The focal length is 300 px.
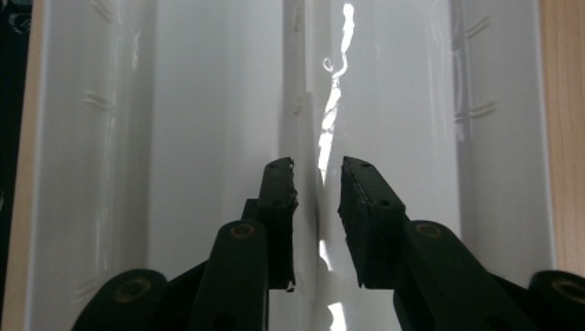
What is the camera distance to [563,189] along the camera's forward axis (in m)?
0.254

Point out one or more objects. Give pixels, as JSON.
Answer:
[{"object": "thin white divider", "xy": [324, 124]}]

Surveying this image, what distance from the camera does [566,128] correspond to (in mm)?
259

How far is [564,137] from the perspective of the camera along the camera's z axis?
25.8cm
